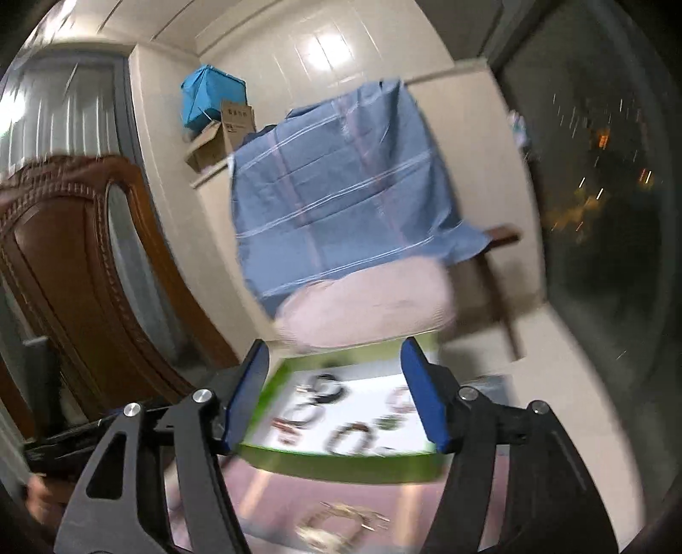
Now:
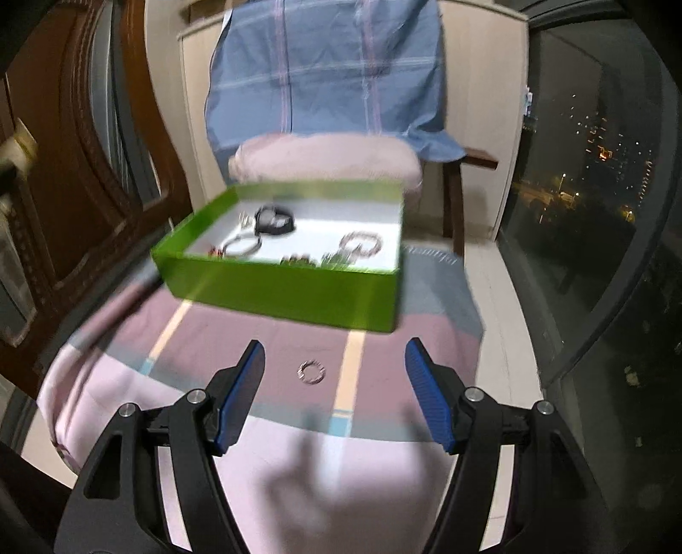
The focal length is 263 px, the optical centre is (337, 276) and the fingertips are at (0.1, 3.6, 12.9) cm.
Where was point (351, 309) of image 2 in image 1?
[401, 471]
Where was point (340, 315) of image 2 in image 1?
[392, 475]
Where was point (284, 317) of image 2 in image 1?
[347, 481]
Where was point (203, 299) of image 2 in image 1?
[278, 471]
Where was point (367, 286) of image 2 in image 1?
[413, 459]
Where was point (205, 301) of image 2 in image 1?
[281, 473]
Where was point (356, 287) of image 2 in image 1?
[404, 461]
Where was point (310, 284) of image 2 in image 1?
[365, 463]
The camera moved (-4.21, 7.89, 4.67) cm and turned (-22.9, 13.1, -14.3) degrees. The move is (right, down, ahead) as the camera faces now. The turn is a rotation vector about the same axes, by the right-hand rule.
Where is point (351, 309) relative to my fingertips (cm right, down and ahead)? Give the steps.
Same point in image 1: (401, 471)
Lens distortion: too large to triangulate
Estimated depth ≈ 22.4 cm
Right of the camera = (x - centre x) × depth / focal length = (351 - 337) × 22.4 / 263 = 1.2 cm
Down from the camera = (y - centre y) × depth / focal length = (309 - 276) × 22.4 / 263 = 2.8 cm
Offset = (right, down, depth) - fingertips = (1.2, 2.8, 22.4) - (0.1, 3.6, 12.9) = (1.1, -0.8, 9.5) cm
Would closing now pinch that exact spot? no
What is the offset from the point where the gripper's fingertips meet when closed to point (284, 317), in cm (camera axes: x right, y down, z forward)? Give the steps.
Same point in image 1: (347, 481)
Lens distortion: too large to triangulate
Estimated depth ≈ 25.3 cm
Right of the camera = (x - centre x) × depth / focal length = (284 - 337) × 25.3 / 263 = -5.1 cm
Down from the camera = (y - centre y) × depth / focal length = (317 - 276) × 25.3 / 263 = 3.9 cm
Offset = (right, down, depth) - fingertips = (-5.1, 3.9, 25.3) - (0.1, 3.6, 12.9) = (-5.2, 0.3, 12.4) cm
Would closing now pinch that exact spot? no
